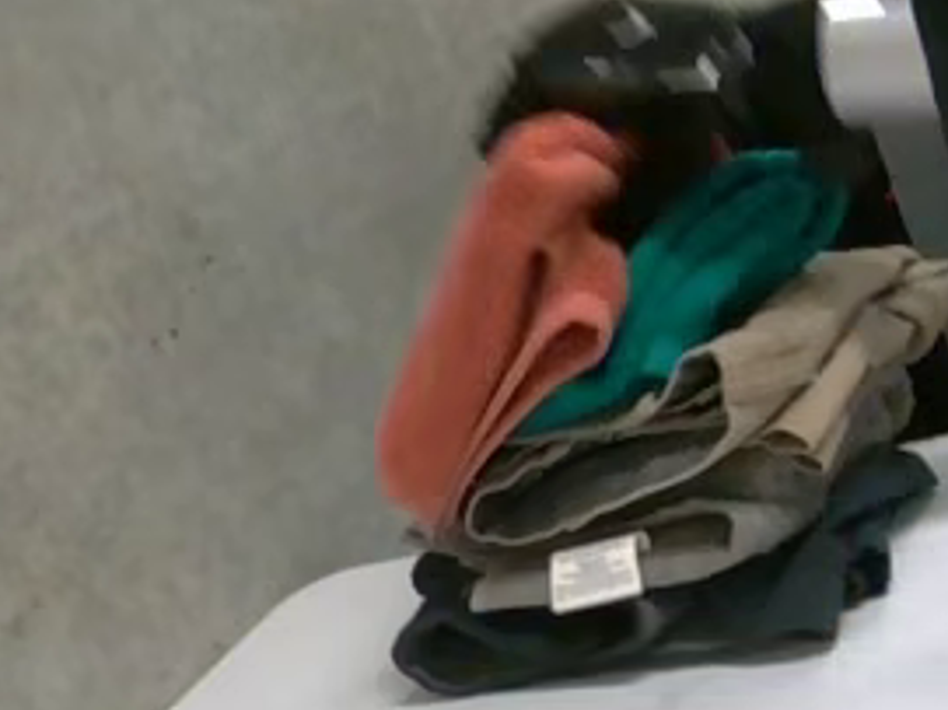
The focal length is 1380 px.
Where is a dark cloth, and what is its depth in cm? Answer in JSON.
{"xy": [781, 606], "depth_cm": 59.7}
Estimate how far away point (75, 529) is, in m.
0.87
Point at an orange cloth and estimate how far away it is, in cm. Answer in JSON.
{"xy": [526, 302], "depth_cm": 61.1}
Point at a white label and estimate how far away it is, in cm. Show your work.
Location: (596, 575)
Edge pixels: (551, 584), (637, 565)
Size in pixels = √((637 − 551)² + (584 − 565)²) = 88 px
Real size ≈ 4.1 cm
Depth = focal length × real size / size in pixels = 1380 × 4.1 / 88 = 64.3 cm
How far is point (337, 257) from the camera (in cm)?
116.7
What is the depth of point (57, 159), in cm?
94.0
